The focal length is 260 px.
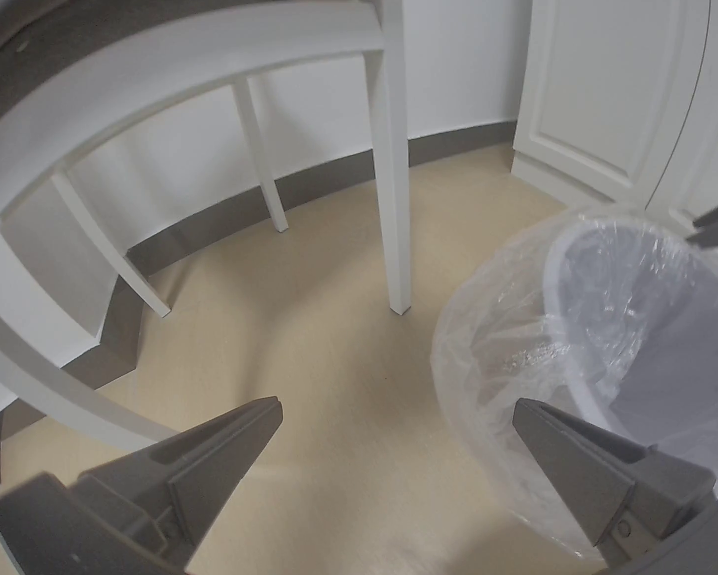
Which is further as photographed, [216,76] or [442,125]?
[442,125]

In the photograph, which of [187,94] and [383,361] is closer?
[187,94]

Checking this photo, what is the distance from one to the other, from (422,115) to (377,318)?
2.047ft

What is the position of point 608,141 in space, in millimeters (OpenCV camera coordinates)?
(529, -319, 342)

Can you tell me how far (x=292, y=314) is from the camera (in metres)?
0.445

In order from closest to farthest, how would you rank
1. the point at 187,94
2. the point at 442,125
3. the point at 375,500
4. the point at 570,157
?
the point at 187,94, the point at 375,500, the point at 570,157, the point at 442,125

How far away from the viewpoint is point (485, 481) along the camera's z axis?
9.22 inches

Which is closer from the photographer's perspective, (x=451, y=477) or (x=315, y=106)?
(x=451, y=477)

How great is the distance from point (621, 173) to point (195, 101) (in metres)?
0.930

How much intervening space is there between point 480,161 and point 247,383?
89.2 cm

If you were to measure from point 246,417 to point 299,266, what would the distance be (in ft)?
1.499

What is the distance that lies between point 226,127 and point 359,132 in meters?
0.333

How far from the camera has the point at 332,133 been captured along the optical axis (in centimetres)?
59.3

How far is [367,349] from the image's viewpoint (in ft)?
1.244

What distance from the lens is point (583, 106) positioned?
35.4 centimetres

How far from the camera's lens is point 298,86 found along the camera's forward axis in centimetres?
48.2

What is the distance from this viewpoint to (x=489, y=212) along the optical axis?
0.553 metres

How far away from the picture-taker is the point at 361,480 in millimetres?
265

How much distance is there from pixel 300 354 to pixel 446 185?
580mm

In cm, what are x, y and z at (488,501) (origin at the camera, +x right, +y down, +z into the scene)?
(13.9, 24.9, 21.8)

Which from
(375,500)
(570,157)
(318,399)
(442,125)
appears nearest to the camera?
(375,500)

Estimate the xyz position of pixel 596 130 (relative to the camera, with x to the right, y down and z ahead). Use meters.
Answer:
(0.511, -0.348, 0.355)

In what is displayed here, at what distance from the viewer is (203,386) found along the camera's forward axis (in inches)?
14.89
